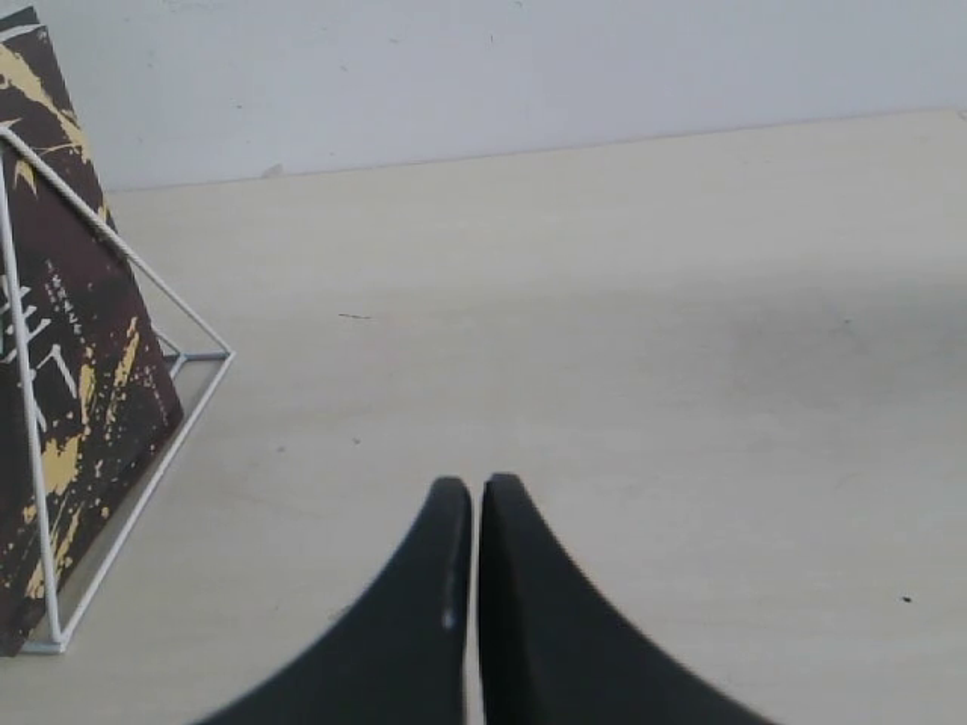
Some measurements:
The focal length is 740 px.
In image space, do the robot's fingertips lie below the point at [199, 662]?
no
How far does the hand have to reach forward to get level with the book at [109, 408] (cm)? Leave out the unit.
20.9
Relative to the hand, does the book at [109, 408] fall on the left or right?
left
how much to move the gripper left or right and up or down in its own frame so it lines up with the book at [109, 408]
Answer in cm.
left: 16.7, down: 8.0
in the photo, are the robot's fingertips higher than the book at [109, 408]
no
